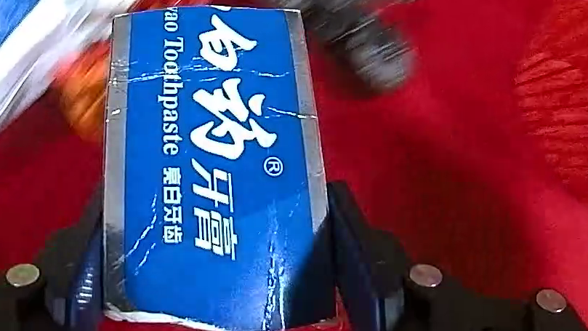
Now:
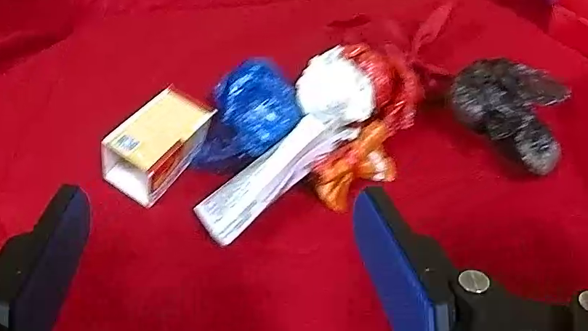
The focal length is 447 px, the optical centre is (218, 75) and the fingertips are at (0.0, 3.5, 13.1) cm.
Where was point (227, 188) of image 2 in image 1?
out of view
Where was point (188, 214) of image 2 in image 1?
out of view
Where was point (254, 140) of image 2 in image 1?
out of view
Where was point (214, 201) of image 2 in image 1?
out of view
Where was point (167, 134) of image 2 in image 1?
out of view
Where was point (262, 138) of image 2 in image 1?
out of view
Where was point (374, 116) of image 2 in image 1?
[142, 5]
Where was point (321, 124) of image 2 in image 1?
[63, 16]
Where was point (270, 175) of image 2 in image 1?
out of view
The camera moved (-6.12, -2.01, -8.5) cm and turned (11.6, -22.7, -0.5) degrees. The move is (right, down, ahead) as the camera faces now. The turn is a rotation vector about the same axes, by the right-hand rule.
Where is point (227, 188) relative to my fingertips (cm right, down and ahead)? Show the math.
Match in image 1: out of view, so can't triangulate
Depth ≈ 30.2 cm
Right of the camera ≈ 0.6 cm
Down from the camera ≈ 7.8 cm
Offset = (right, down, depth) - fingertips = (0.6, 7.8, 30.2) - (0.0, 3.5, 13.1) = (0.6, 4.3, 17.1) cm
Would the fingertips close on that exact spot? no
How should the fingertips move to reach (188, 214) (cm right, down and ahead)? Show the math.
Match in image 1: out of view, so can't triangulate
Depth ≈ 31.9 cm
Right of the camera ≈ -2.2 cm
Down from the camera ≈ 10.3 cm
Offset = (right, down, depth) - fingertips = (-2.2, 10.3, 31.9) - (0.0, 3.5, 13.1) = (-2.2, 6.8, 18.8) cm
Would the fingertips close on that exact spot? no
